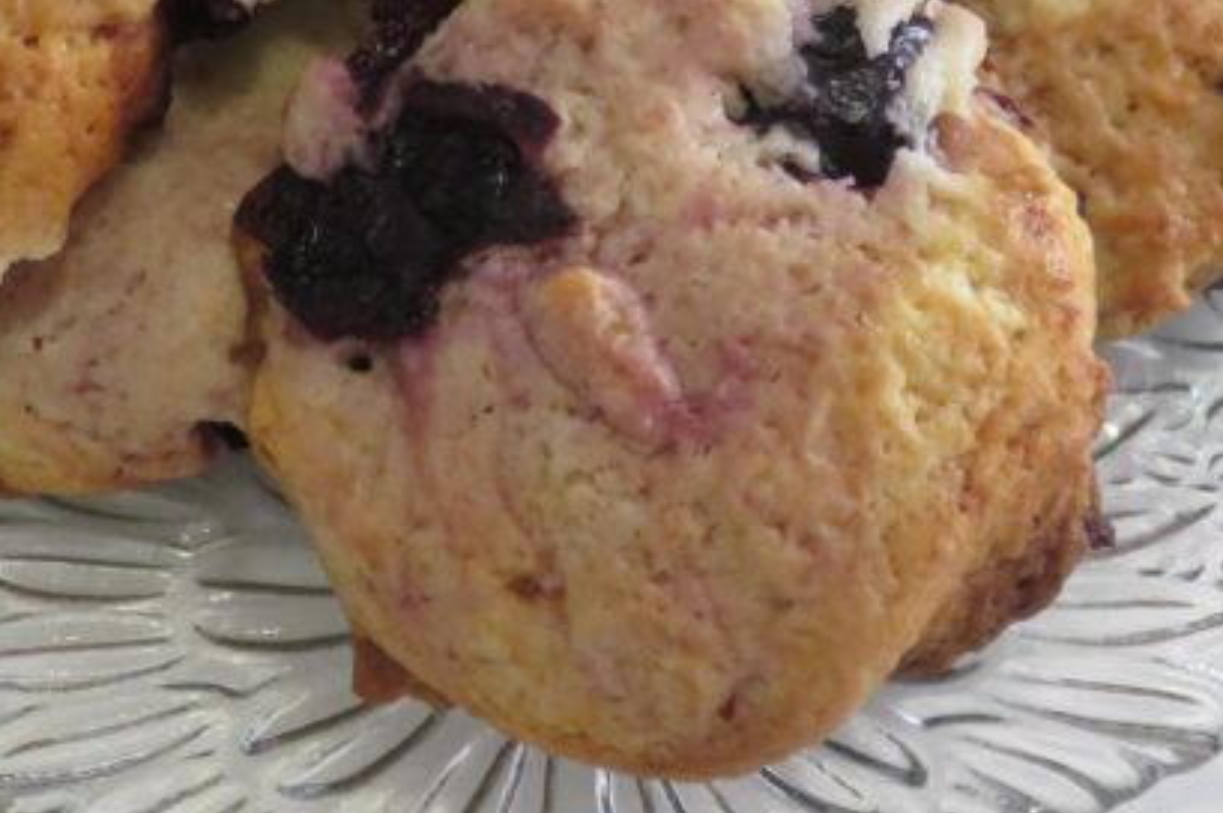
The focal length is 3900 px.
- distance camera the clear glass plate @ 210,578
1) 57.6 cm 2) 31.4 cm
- 2
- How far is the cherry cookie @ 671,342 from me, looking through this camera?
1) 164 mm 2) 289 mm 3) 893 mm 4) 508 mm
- 2
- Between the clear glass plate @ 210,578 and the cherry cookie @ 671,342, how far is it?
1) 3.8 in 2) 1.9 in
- 2
